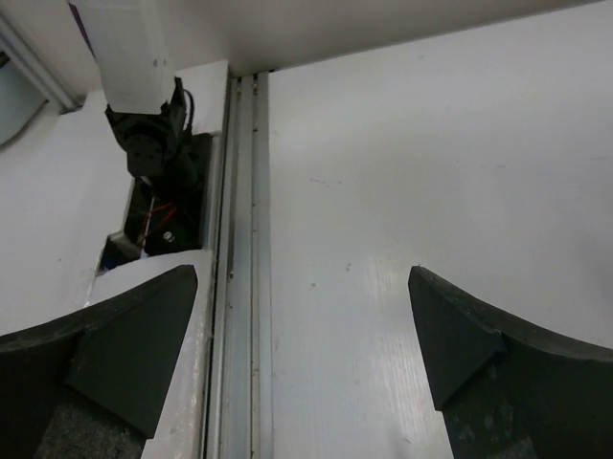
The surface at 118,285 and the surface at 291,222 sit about 21.0cm from each other.
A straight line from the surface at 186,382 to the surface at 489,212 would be 34.4cm long.
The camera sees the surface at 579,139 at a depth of 42.9cm.
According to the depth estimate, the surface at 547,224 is 37.5cm from the camera.
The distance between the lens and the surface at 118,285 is 42.4cm.
